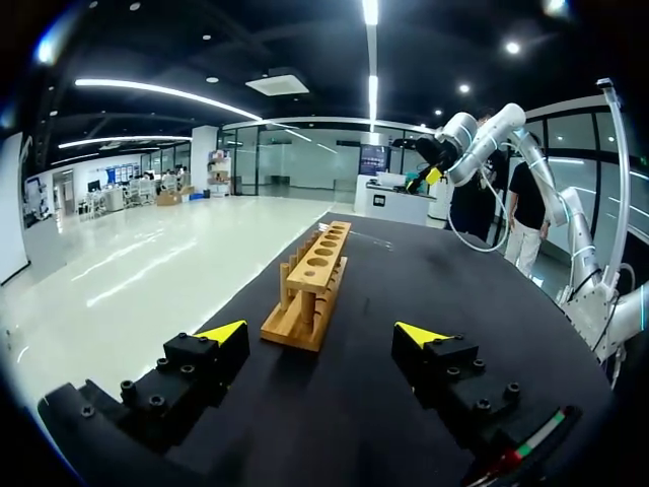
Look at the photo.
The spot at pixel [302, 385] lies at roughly 17.2 centimetres from the camera.
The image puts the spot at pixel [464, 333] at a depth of 24.0 centimetres.
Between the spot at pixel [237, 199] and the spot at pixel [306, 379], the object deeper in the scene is the spot at pixel [237, 199].
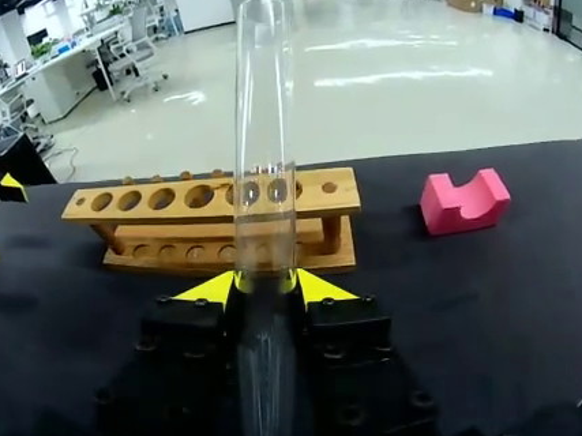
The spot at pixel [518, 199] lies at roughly 25.0 centimetres from the camera.
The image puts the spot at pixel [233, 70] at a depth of 260.5 centimetres.
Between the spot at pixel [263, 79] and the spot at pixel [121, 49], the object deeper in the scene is the spot at pixel [121, 49].
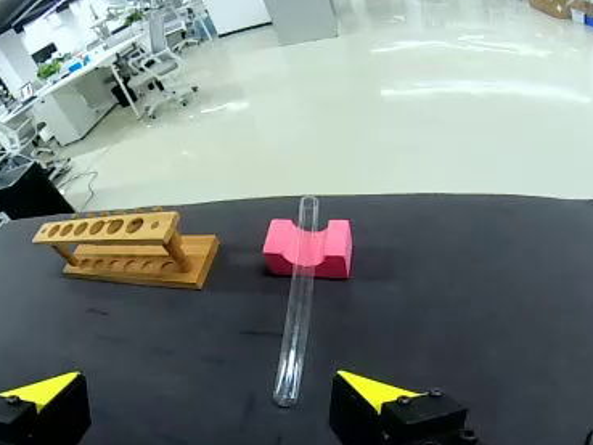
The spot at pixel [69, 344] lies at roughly 32.3 centimetres from the camera.
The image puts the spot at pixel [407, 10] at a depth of 377.3 centimetres.
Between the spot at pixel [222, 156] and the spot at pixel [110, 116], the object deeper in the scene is the spot at pixel [110, 116].
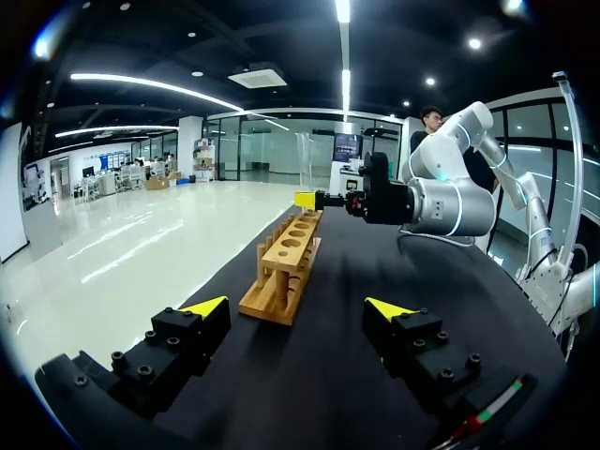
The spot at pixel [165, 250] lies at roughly 195.7 centimetres from the camera.
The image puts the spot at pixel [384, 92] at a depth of 313.1 centimetres.
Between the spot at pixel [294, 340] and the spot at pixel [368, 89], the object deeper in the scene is the spot at pixel [368, 89].
